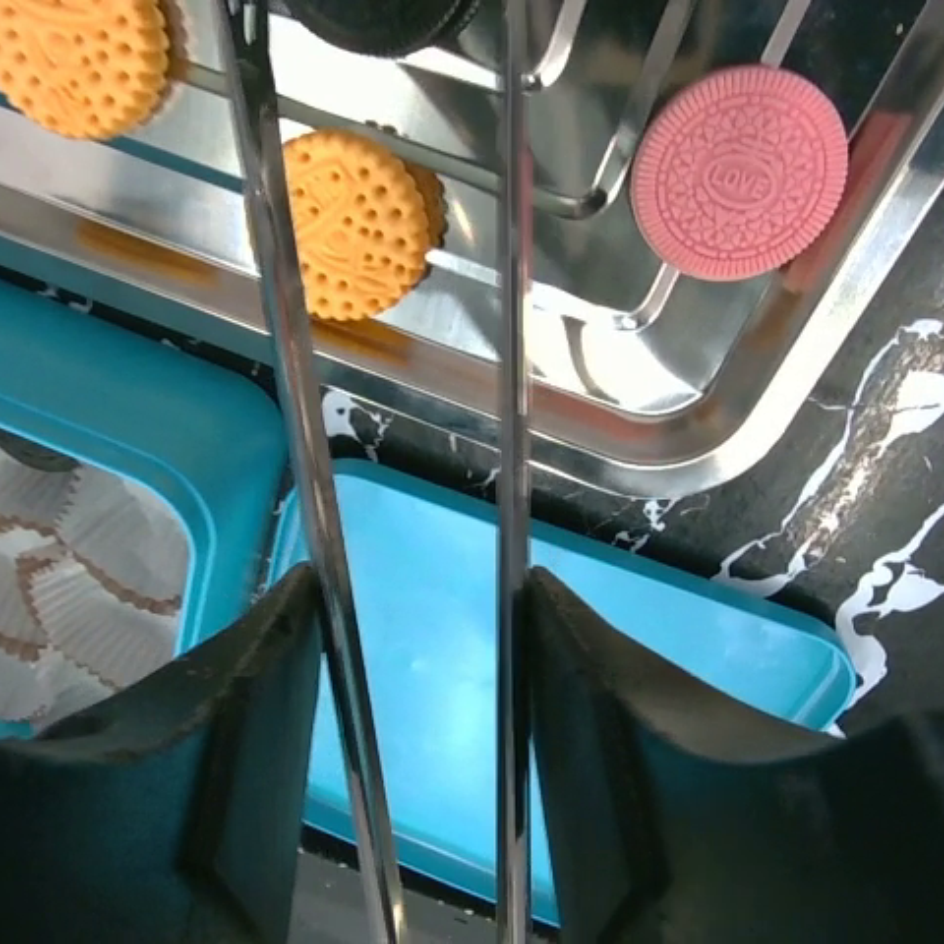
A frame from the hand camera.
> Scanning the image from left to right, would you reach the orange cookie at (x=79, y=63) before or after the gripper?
before
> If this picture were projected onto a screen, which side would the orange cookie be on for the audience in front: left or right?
left
